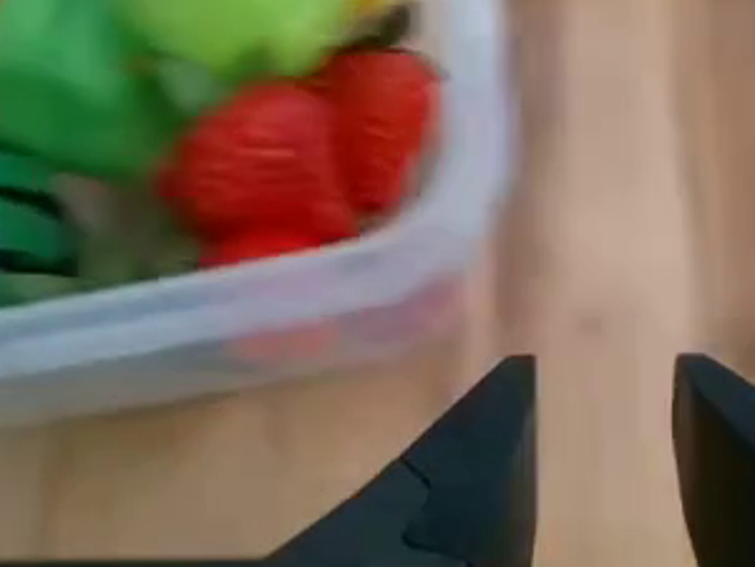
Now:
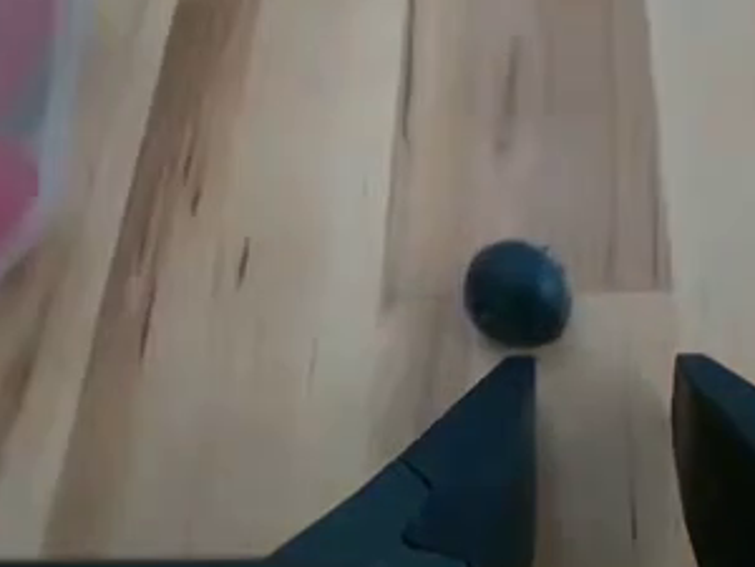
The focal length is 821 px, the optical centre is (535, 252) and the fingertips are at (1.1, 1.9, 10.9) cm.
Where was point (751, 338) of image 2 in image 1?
out of view
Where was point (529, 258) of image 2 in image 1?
out of view
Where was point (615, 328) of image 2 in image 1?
out of view
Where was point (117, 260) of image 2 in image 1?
[493, 322]
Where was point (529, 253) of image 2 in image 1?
out of view
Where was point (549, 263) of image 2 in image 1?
out of view
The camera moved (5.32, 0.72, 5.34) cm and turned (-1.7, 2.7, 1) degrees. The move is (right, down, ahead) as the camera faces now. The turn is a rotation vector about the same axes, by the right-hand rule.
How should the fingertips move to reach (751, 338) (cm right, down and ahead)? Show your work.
Same point in image 1: out of view, so can't triangulate
Depth by eye ≈ 12.5 cm
Right of the camera = (x − centre x) × depth / focal length = (751 − 535) × 12.5 / 821 = 3.3 cm
Down from the camera = (y − centre y) × depth / focal length = (338 − 252) × 12.5 / 821 = 1.3 cm
From the fingertips = (right, down, depth) − fingertips = (3.3, 1.3, 12.5) − (1.1, 1.9, 10.9) = (2.2, -0.6, 1.6) cm
Would closing now pinch that exact spot? no
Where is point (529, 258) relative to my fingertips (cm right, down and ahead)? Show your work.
Same point in image 1: out of view, so can't triangulate
Depth by eye ≈ 12.1 cm
Right of the camera = (x − centre x) × depth / focal length = (529 − 535) × 12.1 / 821 = -0.1 cm
Down from the camera = (y − centre y) × depth / focal length = (258 − 252) × 12.1 / 821 = 0.1 cm
From the fingertips = (right, down, depth) − fingertips = (-0.1, 0.1, 12.1) − (1.1, 1.9, 10.9) = (-1.2, -1.8, 1.2) cm
Would closing now pinch that exact spot? no
